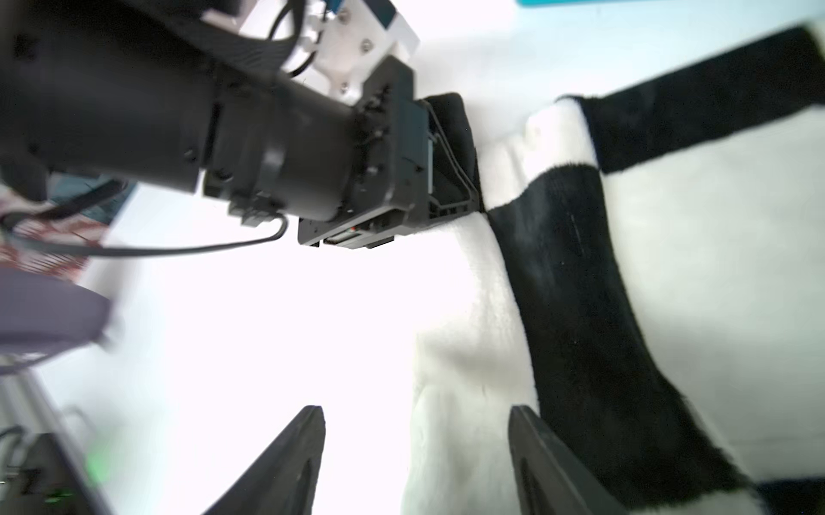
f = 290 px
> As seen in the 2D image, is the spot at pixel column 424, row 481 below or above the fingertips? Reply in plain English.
The spot at pixel column 424, row 481 appears below the fingertips in the 2D image.
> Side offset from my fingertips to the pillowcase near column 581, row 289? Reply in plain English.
It's 9.0 centimeters right.
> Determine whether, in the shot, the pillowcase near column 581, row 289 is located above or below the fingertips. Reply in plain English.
The pillowcase near column 581, row 289 appears above the fingertips in the shot.
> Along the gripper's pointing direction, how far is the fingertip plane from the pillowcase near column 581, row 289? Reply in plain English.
7.0 centimeters forward.
